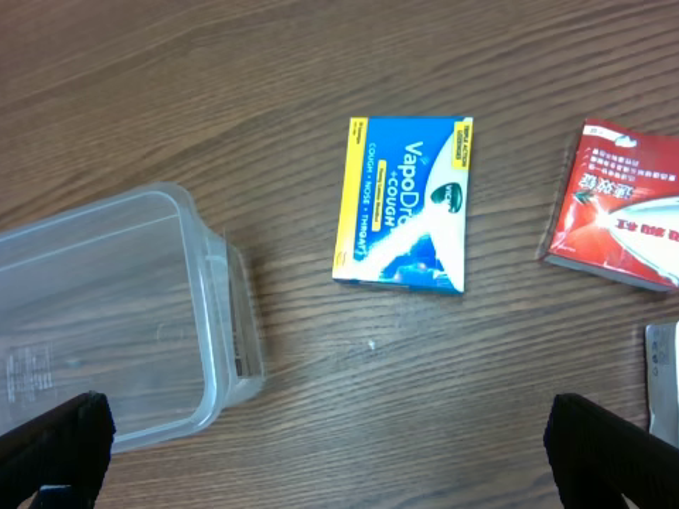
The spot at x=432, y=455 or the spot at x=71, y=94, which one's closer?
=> The spot at x=432, y=455 is the nearer one.
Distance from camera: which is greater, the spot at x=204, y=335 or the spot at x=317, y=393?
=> The spot at x=317, y=393 lies farther out.
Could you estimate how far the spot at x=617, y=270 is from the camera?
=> 261 millimeters.
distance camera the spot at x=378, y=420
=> Maybe 292 millimeters.
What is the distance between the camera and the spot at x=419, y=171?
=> 292 millimeters or so.
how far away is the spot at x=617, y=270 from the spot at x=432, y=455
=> My estimate is 152 millimeters.
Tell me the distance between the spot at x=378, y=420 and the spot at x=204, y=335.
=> About 131 millimeters, straight-line.
